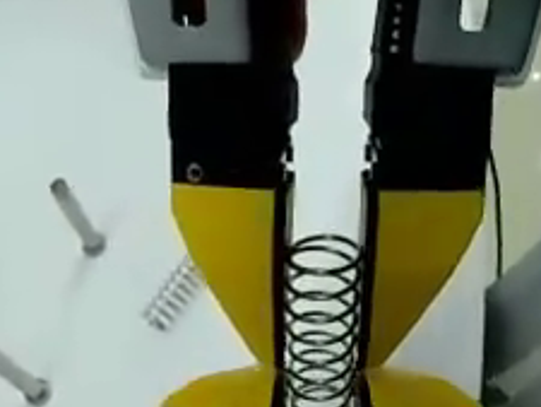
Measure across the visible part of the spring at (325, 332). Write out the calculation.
True span ≈ 1.6 cm
Endpoints: (285, 331), (360, 333)
Span in pixels = √((360 - 285)² + (333 - 331)²) = 75 px
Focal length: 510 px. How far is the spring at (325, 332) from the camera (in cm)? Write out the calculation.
Distance = focal length × true span / span in pixels = 510 × 1.6 / 75 = 10.9 cm
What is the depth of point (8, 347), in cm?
23.9
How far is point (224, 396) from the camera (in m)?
0.088
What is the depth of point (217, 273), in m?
0.096
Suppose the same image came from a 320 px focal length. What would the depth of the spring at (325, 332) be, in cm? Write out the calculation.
Distance = focal length × true span / span in pixels = 320 × 1.6 / 75 = 6.8 cm
